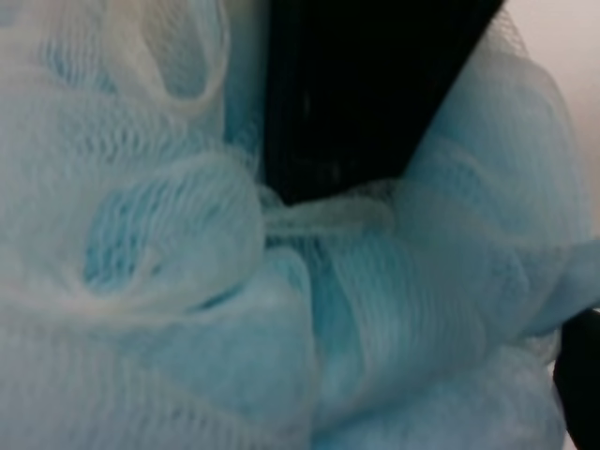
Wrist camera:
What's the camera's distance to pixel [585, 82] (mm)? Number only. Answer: 377
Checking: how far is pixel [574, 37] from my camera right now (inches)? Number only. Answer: 15.3
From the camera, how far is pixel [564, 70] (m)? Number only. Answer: 0.383
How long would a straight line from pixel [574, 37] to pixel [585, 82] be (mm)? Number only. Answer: 35
